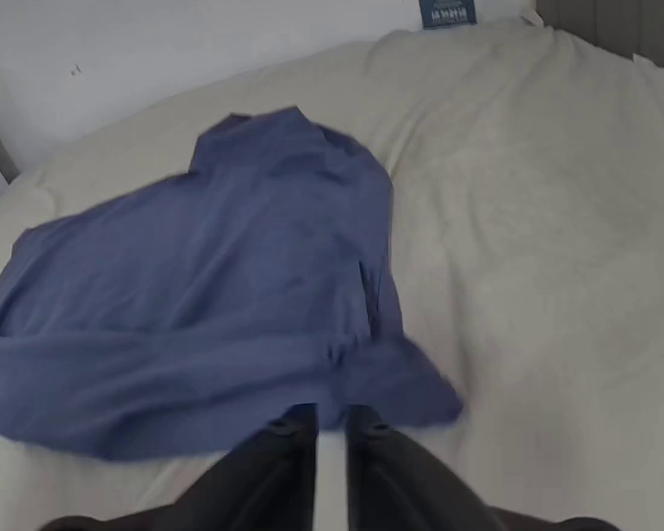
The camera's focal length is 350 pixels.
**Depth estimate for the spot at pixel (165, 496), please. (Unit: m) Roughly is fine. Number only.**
0.17

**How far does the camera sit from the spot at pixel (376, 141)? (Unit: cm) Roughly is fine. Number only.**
38

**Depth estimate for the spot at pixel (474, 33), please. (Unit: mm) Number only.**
696

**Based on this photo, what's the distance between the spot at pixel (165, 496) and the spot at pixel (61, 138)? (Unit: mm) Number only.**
1538

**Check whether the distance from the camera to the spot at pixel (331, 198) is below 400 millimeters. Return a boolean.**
True

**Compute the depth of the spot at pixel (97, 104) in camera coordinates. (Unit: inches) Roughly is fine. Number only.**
40

